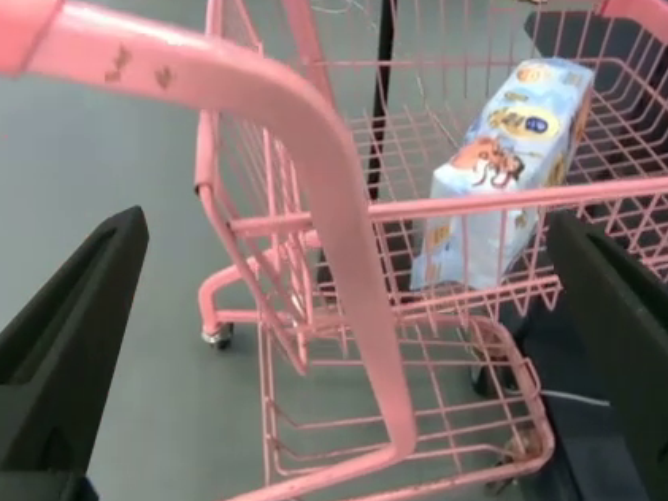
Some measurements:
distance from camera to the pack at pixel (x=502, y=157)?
Looks like 410mm.

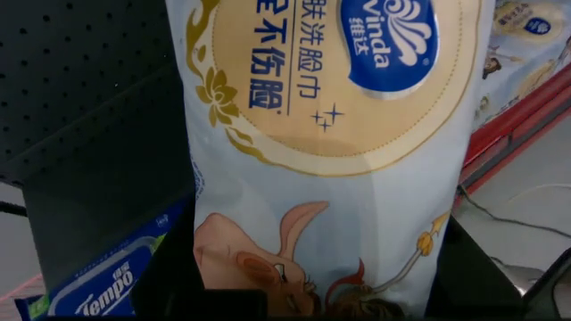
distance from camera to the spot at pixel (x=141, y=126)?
Looks like 416mm.

